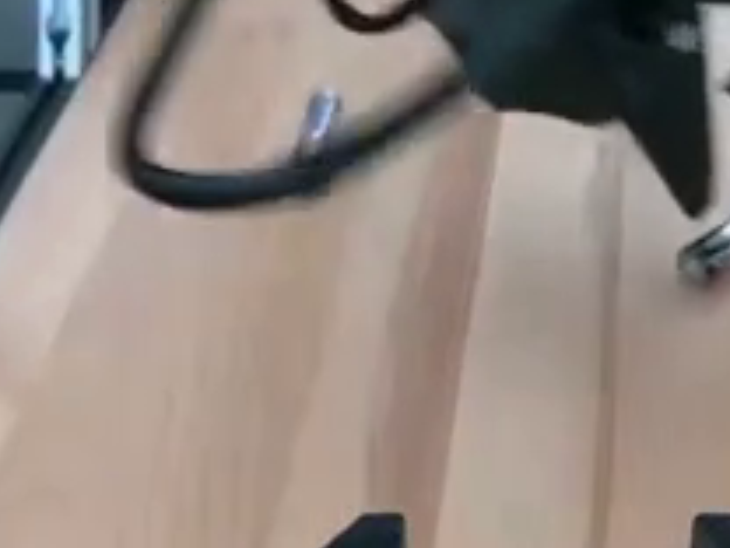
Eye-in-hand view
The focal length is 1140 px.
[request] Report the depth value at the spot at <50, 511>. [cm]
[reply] 33.7 centimetres
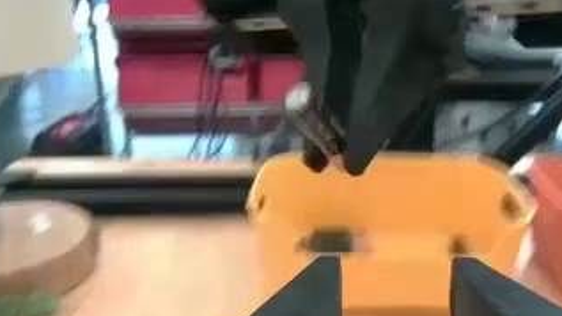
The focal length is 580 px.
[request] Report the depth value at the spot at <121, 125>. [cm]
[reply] 251.2 centimetres
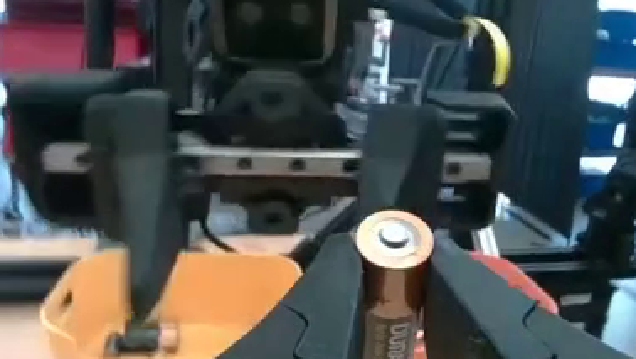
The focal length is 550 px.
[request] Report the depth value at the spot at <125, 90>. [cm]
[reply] 20.5 centimetres
